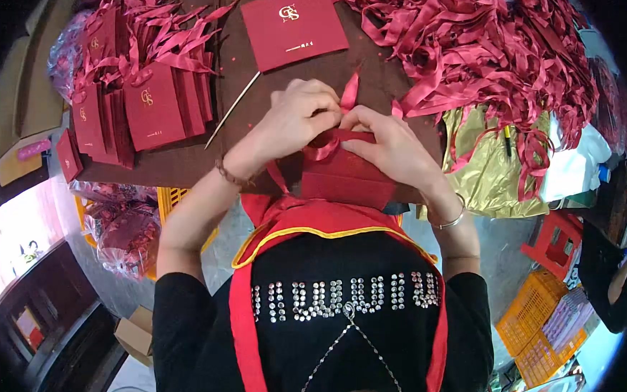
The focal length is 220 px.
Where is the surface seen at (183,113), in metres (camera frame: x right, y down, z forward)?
(-0.202, -0.131, 0.284)

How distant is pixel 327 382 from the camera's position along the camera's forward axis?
12.3 cm

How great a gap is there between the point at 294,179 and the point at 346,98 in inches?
5.94

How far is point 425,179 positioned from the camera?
0.217 m

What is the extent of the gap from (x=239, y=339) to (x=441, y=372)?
0.176 m

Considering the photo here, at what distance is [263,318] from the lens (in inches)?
5.93

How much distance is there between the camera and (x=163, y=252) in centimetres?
24.3

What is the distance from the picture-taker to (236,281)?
179 millimetres

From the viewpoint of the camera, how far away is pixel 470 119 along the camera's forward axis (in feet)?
0.997

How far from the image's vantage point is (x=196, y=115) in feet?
0.990

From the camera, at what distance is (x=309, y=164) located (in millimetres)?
307

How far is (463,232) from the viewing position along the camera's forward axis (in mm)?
256

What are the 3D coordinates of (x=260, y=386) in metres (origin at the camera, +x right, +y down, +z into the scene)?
(-0.038, 0.138, 0.112)

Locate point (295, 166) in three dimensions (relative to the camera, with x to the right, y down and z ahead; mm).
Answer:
(-28, -47, 346)
